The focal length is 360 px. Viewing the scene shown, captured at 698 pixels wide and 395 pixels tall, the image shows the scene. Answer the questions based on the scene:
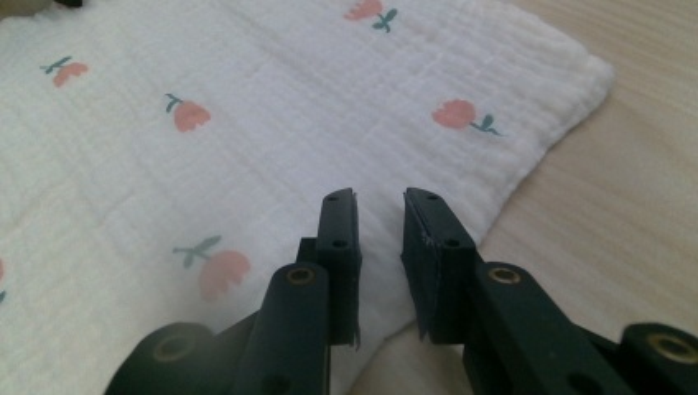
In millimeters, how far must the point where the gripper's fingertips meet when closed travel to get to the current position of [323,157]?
35

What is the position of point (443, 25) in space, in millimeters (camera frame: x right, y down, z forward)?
(42, -76, 157)

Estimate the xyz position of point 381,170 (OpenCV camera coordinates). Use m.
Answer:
(0.012, -0.009, 0.127)

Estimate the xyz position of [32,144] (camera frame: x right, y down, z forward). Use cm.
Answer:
(-14.3, -2.4, 16.1)

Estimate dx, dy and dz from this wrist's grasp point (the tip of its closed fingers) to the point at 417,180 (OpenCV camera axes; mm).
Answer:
(14, -12, 6)

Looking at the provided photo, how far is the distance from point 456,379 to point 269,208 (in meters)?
0.073

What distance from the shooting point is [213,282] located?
9.7 cm

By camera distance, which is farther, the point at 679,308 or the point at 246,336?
the point at 679,308

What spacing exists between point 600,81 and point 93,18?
0.260 m

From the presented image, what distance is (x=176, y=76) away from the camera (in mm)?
169

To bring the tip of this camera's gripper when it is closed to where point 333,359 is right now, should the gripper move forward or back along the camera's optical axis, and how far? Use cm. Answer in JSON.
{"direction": "back", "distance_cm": 2.9}

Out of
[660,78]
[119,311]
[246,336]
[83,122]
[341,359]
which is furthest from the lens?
[83,122]

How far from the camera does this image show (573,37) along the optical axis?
5.61 inches

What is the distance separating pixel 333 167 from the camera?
0.427ft

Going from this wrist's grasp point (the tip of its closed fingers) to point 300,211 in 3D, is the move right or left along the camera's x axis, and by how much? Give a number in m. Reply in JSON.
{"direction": "left", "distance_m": 0.023}

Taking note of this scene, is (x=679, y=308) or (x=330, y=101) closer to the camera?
(x=679, y=308)

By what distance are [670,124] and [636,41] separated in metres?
0.040

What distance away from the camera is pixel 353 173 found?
124 millimetres

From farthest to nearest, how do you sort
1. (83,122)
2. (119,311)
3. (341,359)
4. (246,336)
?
(83,122)
(119,311)
(341,359)
(246,336)

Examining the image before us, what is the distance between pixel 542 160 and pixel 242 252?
101mm

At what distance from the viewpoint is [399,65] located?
0.492 feet

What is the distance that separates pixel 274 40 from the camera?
0.171m

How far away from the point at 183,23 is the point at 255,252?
0.154 meters

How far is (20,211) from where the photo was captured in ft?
0.438

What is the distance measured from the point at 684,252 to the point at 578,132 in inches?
1.82

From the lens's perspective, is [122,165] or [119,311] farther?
[122,165]

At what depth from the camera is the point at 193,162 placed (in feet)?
0.466
